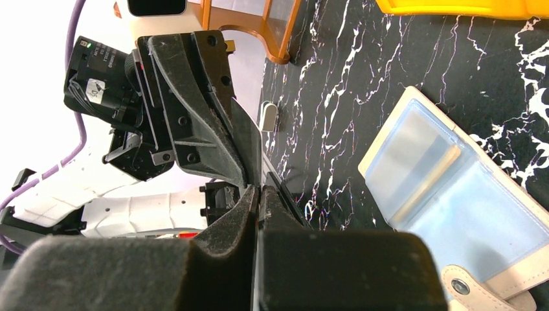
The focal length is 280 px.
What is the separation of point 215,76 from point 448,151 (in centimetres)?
17.6

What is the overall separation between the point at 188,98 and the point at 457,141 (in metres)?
0.189

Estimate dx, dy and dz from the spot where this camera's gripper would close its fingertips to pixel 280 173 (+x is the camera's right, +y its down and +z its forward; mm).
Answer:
(18, 14, 421)

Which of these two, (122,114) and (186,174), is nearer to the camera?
(122,114)

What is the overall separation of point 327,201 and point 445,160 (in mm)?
196

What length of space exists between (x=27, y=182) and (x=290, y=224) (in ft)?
1.482

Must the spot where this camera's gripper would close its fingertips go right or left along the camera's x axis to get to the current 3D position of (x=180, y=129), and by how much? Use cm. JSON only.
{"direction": "left", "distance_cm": 6.3}

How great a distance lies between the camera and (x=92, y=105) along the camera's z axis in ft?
0.869

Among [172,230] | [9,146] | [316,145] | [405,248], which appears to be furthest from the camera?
[9,146]

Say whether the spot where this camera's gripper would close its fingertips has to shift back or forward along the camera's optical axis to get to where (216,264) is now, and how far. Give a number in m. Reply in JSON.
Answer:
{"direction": "back", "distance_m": 0.105}

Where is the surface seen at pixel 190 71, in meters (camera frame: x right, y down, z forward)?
(-0.059, -0.060, 0.195)

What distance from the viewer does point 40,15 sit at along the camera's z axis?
1.843ft

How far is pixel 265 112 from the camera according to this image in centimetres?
58.9

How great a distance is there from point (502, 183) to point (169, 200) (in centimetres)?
44.3

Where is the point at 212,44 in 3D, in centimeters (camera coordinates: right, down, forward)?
(-4.7, -8.5, 20.9)

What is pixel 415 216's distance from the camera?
0.230m

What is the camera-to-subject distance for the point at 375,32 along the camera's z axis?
0.296 meters

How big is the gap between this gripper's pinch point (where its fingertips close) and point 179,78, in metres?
0.101

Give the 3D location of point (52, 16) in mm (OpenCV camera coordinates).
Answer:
(-456, -290, 567)

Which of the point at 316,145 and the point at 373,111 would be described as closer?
the point at 373,111

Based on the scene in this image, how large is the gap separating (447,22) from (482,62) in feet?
0.156

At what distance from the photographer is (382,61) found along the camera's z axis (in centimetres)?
28.3

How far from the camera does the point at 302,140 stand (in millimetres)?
467

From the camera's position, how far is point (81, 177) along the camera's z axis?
0.339 meters

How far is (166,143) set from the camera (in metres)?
0.227

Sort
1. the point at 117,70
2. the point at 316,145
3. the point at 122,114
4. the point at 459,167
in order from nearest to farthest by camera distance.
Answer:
1. the point at 459,167
2. the point at 117,70
3. the point at 122,114
4. the point at 316,145

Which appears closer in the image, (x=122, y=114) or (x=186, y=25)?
(x=186, y=25)
